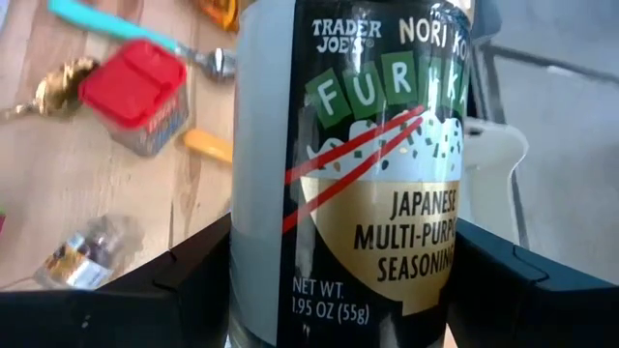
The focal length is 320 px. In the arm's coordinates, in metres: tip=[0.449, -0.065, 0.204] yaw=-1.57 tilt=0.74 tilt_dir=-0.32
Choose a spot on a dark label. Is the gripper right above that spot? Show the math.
Dark label: pixel (353, 184)
Where the gripper would land: (338, 226)
Gap right in the image: about -0.016 m, after correcting for the viewing angle (in raw pixels, the point is right of the landing spot)
Gap up in the image: about -0.001 m
Image right, in the arm's axes = (cos(yaw), sin(yaw)) = (cos(-1.57), sin(-1.57)) = (0.001, -1.000)
Image up, in the arm's axes = (-sin(yaw), cos(yaw)) = (1.000, 0.001)
Move = gap right * image right + gap up * image up = -0.016 * (0.001, -1.000) + (-0.001) * (1.000, 0.001) = (-0.001, 0.016) m
New position = tip + move = (0.449, -0.065) + (-0.001, 0.016) = (0.448, -0.049) m
Distance to move = sqrt((-0.001)^2 + 0.016^2) = 0.016 m
Lined up (within 0.02 m)? 0.016 < 0.02, so yes
